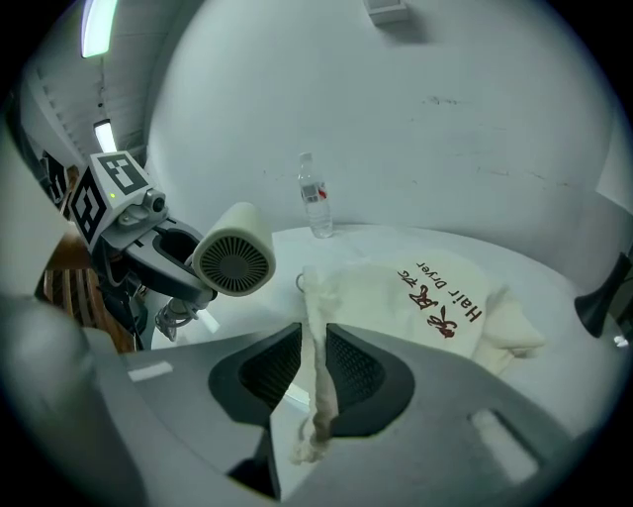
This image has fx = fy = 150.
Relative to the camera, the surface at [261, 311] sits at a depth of 9.8 inches.
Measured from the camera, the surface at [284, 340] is 3.2 inches away.
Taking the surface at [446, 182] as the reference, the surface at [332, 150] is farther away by 4.0 inches.
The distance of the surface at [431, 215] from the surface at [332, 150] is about 12.4 inches.
